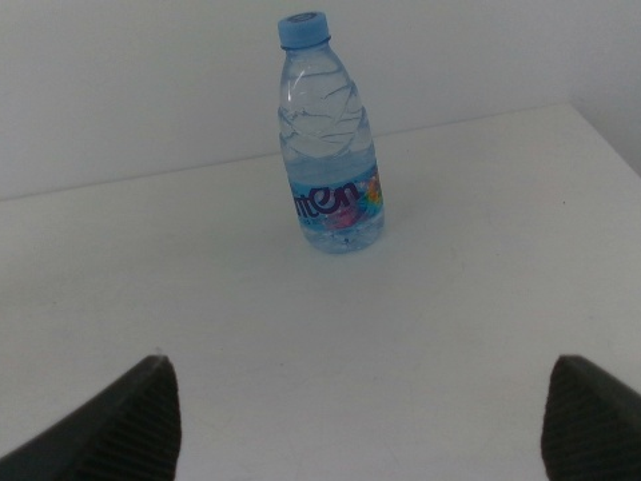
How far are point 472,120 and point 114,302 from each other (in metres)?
0.397

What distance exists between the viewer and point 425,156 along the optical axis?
1.901ft

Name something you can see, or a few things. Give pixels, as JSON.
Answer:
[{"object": "water bottle", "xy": [330, 140]}]

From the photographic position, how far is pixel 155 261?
503mm

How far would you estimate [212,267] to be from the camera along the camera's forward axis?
0.479 meters

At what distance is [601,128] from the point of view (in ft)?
2.129

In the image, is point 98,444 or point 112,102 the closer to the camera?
point 98,444

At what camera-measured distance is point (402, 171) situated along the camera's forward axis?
561mm

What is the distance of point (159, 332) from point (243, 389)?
95 mm

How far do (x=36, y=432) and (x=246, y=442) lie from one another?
13.2 cm

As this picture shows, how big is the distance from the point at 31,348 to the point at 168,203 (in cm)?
20.6

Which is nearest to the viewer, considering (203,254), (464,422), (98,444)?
(98,444)

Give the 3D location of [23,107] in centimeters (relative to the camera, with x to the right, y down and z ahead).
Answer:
(-30.6, -13.7, 63.0)

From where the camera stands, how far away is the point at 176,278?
0.475 metres

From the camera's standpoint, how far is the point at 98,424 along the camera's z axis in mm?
89

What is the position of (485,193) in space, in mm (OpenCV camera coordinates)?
(137, -39, 501)

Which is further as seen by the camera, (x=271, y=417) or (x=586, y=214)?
(x=586, y=214)

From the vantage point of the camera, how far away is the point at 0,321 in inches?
18.38
